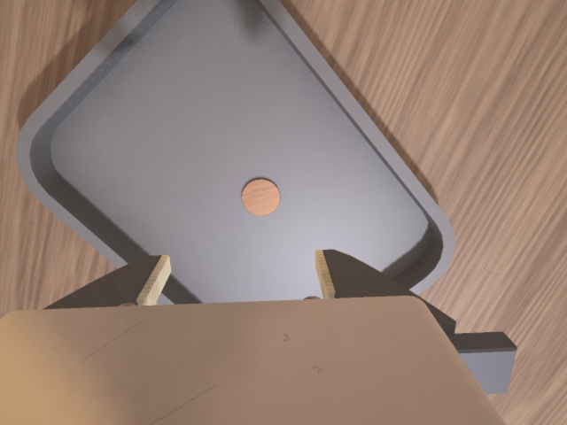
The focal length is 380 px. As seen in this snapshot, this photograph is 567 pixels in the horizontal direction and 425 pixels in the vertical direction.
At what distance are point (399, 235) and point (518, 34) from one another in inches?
5.18

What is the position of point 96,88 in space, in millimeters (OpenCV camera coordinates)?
(-104, -69, 213)

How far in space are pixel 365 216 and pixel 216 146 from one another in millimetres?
102

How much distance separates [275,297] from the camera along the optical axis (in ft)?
0.857

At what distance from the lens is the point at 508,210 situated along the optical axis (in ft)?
0.818

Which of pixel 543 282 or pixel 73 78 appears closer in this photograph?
pixel 73 78

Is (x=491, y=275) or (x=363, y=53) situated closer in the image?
(x=363, y=53)

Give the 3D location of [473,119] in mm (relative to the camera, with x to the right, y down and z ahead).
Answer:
(113, -56, 229)

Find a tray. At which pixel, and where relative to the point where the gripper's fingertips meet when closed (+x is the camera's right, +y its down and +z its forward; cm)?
[214,130], offset (-2.7, -6.3, 9.6)

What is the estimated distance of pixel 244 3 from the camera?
20.2cm

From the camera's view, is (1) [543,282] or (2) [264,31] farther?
(1) [543,282]

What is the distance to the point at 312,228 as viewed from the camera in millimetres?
245

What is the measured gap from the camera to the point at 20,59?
8.27 inches

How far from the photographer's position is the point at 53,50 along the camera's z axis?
20.9 centimetres

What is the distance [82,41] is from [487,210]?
0.855ft

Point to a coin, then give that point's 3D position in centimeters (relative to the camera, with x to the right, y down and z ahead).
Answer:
(260,197), at (-1.4, -0.9, 23.5)

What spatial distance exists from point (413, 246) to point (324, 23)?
146 millimetres

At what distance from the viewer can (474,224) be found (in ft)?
0.826

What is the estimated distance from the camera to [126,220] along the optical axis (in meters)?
0.239
